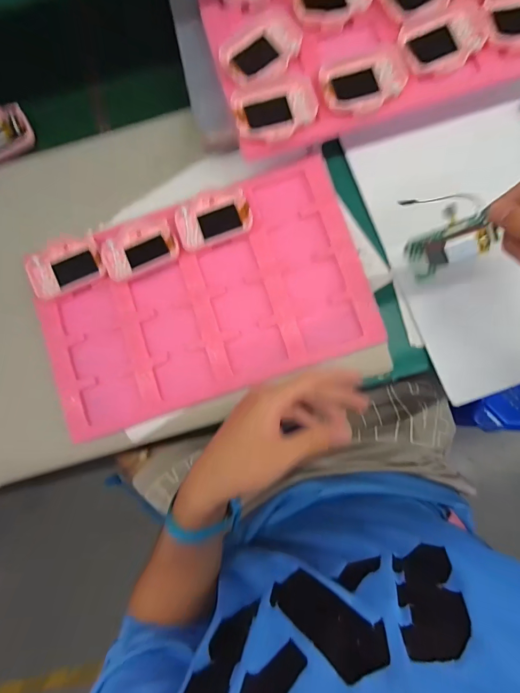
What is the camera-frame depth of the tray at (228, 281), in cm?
39.6
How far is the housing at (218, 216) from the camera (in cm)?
40.0
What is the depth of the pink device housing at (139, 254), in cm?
40.2
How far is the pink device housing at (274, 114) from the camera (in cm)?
35.8
